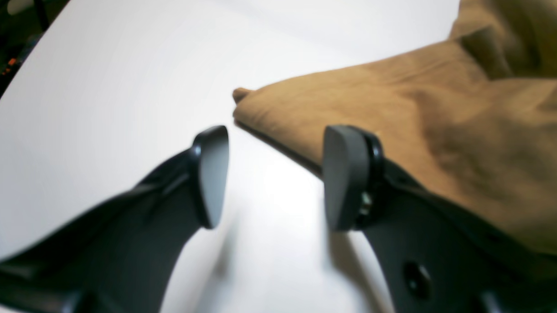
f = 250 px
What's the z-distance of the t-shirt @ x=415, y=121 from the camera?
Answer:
approx. 162 mm
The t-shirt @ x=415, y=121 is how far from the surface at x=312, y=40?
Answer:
approx. 122 mm
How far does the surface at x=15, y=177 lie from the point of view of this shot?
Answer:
approx. 213 mm
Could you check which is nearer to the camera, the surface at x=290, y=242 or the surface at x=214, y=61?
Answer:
the surface at x=290, y=242
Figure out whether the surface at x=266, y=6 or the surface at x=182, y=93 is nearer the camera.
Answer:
the surface at x=182, y=93
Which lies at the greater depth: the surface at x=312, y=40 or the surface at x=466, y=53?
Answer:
the surface at x=312, y=40
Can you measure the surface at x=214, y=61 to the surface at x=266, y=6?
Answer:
approx. 95 mm
